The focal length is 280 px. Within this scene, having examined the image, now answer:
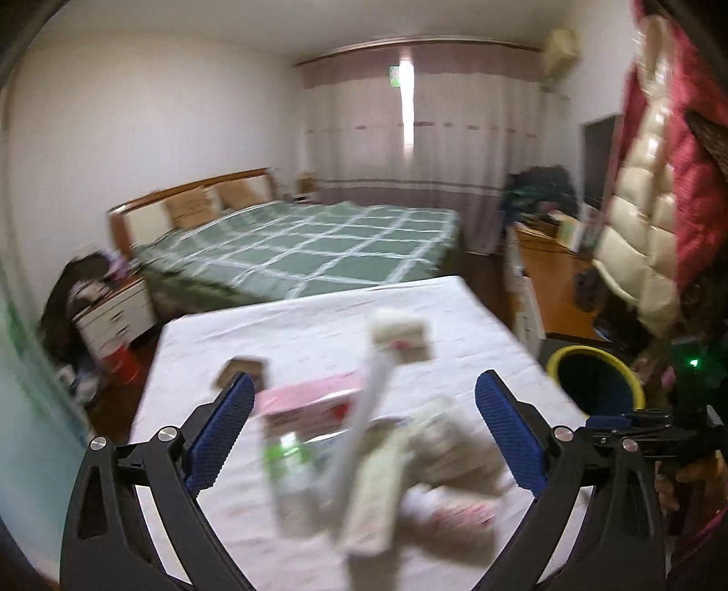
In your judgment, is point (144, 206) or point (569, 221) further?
point (144, 206)

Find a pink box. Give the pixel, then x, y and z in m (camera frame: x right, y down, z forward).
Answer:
[314, 402], at (-0.051, 0.112, 0.290)

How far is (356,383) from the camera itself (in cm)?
31.3

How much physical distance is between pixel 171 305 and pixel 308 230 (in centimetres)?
105.4

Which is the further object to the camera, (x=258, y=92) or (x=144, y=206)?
(x=258, y=92)

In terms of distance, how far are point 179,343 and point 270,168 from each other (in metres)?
3.08

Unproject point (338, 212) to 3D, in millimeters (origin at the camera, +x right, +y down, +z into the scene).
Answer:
(-187, -723, 2241)

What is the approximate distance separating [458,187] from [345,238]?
1.86m

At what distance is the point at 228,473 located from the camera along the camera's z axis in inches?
9.66

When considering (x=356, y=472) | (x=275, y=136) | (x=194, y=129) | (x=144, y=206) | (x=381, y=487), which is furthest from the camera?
(x=275, y=136)

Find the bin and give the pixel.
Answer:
(596, 377)

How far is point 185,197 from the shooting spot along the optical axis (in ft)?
6.32

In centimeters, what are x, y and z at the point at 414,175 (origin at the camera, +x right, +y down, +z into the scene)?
(60.6, -140.4, 290.2)

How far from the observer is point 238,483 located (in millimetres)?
237

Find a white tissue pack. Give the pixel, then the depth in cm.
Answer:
(401, 334), 41.6 cm

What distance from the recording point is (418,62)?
7.335 ft

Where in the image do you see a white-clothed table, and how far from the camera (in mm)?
(314, 331), 496 mm

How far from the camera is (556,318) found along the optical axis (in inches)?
31.16

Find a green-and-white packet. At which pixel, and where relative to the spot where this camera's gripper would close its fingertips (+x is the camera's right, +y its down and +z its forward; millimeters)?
[291, 473], offset (-63, 123, 83)

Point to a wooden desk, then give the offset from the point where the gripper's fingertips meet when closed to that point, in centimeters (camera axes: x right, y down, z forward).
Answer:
[554, 272], offset (94.8, -16.8, 99.8)

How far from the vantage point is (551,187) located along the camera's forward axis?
1855mm

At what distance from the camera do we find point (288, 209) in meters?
2.60

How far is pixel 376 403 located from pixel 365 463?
0.05 meters
